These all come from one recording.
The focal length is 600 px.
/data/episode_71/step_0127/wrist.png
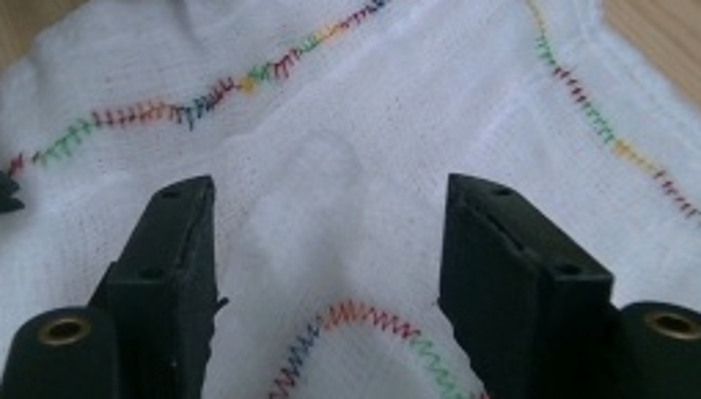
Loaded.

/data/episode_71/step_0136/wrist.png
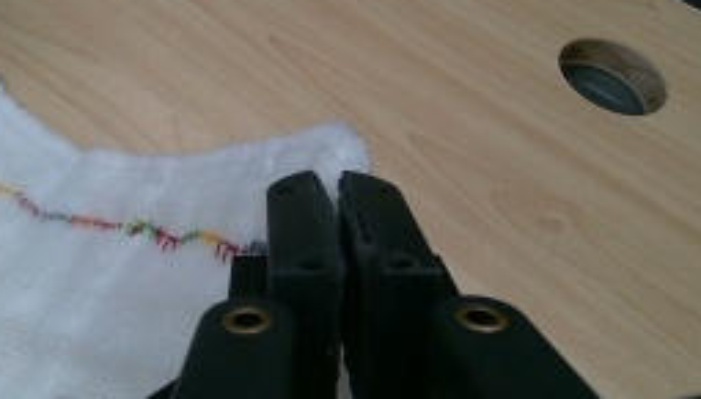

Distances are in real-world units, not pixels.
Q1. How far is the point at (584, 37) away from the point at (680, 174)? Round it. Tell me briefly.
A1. About 8 cm.

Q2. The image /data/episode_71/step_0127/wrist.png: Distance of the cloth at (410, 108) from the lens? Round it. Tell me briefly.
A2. Somewhere near 16 cm.

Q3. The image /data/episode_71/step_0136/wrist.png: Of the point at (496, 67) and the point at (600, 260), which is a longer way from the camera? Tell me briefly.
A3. The point at (496, 67) is deeper.

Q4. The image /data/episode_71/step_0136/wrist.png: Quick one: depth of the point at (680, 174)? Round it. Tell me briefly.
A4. Approximately 26 cm.

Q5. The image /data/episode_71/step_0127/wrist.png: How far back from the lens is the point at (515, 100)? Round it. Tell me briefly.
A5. It's roughly 17 cm from the lens.

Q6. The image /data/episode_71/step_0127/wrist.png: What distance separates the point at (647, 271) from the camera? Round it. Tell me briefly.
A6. I'd estimate 15 cm.

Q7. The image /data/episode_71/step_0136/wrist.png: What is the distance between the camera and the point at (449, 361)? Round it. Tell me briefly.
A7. That's 7 cm.

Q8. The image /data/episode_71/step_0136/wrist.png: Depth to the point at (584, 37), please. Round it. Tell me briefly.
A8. It's 30 cm away.

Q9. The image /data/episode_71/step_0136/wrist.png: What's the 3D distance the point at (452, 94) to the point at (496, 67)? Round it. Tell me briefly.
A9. Somewhere around 3 cm.

